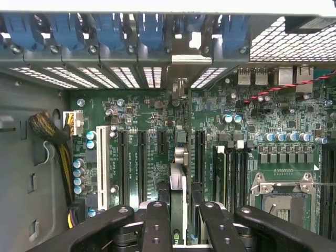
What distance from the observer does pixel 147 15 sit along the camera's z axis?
0.307 ft

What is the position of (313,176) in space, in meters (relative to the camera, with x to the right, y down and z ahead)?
(0.165, 0.055, 0.231)

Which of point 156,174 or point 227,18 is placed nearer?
point 227,18

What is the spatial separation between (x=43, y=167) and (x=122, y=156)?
72 mm

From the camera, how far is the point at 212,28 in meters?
0.108

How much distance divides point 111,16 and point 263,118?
0.626ft

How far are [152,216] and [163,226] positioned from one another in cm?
1.0

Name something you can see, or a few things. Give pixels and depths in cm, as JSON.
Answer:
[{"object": "gpu", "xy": [178, 181], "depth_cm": 14.1}, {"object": "CPU socket", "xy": [281, 197], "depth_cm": 22.8}]

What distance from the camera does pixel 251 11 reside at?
0.237 ft

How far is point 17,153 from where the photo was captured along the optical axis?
147mm

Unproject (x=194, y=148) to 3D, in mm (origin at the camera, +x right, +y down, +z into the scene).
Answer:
(29, 22, 223)

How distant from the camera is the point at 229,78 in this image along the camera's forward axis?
8.53 inches

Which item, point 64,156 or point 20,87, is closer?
point 20,87

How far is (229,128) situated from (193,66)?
0.121 metres

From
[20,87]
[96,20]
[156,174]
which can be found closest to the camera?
[96,20]

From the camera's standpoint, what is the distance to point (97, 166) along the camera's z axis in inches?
8.72

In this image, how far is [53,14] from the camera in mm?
92

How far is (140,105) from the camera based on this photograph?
22.1 cm
